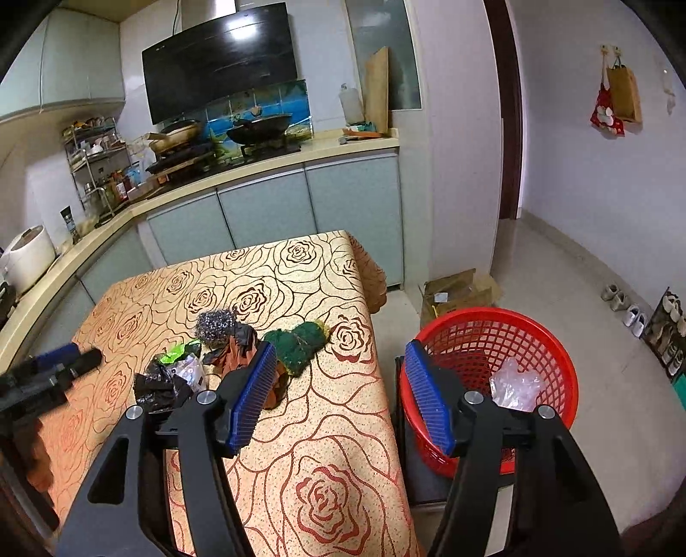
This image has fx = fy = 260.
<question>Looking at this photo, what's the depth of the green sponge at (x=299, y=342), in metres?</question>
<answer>About 0.268 m</answer>
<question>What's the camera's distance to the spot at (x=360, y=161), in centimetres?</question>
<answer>About 96.1 cm</answer>
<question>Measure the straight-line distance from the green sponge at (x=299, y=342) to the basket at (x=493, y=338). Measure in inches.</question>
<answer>About 9.9 in</answer>
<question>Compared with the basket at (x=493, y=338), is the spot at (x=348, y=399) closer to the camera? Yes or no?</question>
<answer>Yes</answer>
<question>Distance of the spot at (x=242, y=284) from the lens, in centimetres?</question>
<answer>About 41.6 cm</answer>
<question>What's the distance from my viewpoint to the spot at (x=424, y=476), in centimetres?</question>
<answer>About 29.3 cm</answer>
